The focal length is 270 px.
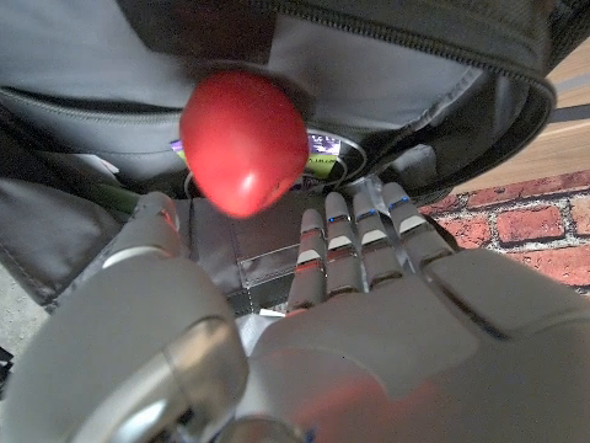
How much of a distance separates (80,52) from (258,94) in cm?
8.9

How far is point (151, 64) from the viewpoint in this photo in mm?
147

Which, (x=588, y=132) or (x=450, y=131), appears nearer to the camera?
(x=450, y=131)

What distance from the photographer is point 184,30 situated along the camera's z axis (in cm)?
12.3

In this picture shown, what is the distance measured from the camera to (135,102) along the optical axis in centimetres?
19.0

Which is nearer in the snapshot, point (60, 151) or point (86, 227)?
point (86, 227)

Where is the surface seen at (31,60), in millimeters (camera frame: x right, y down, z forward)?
(-136, -76, 148)

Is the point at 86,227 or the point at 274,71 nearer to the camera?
the point at 274,71

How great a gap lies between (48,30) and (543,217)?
61.5 cm

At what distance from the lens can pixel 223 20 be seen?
0.384 ft

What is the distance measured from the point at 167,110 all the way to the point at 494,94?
0.660 feet

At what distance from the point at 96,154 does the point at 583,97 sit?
0.468 metres

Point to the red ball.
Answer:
(243, 140)

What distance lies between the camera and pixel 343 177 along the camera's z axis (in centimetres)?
28.4

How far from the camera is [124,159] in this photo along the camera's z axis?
9.37 inches

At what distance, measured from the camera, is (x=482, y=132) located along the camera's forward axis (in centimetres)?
15.7

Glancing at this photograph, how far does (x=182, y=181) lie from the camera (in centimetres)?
27.4

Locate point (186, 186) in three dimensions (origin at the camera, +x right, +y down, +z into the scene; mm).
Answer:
(-107, -32, 275)
